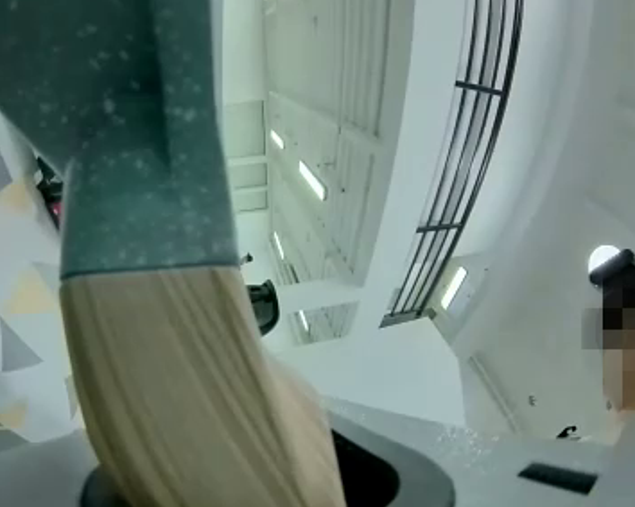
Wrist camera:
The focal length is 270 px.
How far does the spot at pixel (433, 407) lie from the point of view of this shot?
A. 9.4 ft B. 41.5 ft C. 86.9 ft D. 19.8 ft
A. 9.4 ft
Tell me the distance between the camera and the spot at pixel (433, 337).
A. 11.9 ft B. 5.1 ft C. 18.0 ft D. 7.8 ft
A. 11.9 ft
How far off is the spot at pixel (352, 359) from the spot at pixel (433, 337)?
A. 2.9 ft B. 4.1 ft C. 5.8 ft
B. 4.1 ft
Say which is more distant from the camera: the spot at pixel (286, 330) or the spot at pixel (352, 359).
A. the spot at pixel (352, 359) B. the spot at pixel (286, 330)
B. the spot at pixel (286, 330)
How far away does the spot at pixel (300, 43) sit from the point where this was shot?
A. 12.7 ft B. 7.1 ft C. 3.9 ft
A. 12.7 ft
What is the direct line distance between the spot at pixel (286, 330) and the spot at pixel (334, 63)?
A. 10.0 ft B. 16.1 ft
B. 16.1 ft
